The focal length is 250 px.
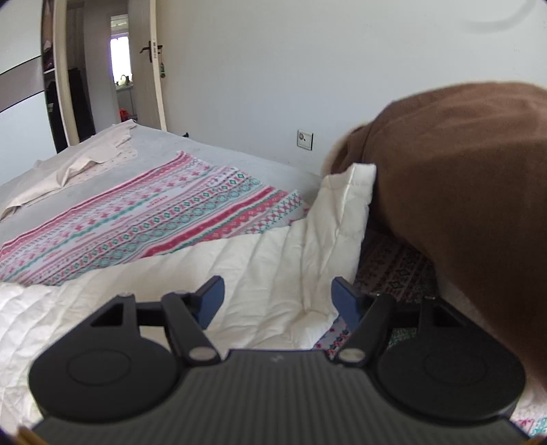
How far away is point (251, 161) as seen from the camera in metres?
0.468

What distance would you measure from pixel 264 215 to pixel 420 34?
0.881 meters

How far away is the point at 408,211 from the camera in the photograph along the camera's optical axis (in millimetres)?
152

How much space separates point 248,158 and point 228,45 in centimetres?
108.0

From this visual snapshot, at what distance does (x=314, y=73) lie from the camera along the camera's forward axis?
3.135ft

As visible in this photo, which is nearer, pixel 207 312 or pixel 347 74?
pixel 207 312

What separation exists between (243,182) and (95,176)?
44.8 cm

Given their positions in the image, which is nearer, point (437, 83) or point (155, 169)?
point (155, 169)

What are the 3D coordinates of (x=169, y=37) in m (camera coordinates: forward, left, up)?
(1.342, 0.777, 1.317)

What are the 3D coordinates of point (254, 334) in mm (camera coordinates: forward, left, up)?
(167, 16, -81)

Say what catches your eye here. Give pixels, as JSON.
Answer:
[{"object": "jacket", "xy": [349, 194]}]

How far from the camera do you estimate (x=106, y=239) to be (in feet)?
0.999

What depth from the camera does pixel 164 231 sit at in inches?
12.35

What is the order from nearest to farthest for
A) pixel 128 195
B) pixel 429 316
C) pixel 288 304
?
pixel 429 316, pixel 288 304, pixel 128 195

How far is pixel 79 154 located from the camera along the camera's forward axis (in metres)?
0.613

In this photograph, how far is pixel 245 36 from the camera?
3.420ft

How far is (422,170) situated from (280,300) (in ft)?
0.449

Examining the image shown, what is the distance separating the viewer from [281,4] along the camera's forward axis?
841 mm
